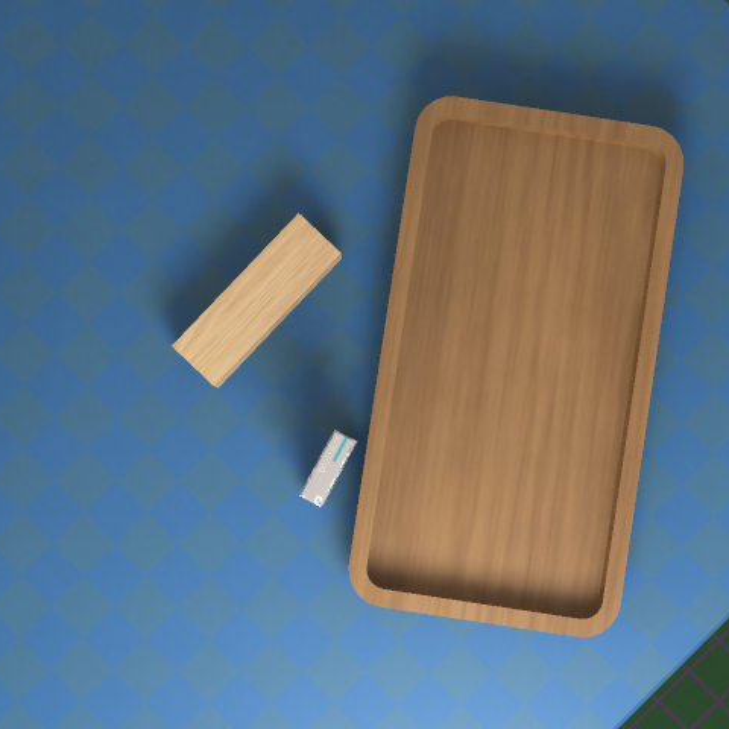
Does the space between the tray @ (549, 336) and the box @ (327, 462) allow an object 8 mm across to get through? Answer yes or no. No
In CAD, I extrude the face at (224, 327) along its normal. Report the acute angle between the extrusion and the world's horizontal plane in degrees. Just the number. 90
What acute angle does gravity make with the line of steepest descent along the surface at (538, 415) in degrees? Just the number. 90
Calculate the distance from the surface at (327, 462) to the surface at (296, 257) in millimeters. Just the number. 100
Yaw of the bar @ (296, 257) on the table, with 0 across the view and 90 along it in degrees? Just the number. 47
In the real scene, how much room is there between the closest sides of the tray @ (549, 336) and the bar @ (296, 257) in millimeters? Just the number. 25
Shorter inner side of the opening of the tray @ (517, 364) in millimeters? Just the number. 107
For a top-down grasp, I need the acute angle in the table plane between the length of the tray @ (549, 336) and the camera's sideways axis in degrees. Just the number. 81
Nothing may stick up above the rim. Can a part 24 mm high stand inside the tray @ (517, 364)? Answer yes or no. No
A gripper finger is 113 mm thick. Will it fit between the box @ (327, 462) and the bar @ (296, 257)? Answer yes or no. No
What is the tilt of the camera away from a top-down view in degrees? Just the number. 3
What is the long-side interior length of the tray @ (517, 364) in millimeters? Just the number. 217
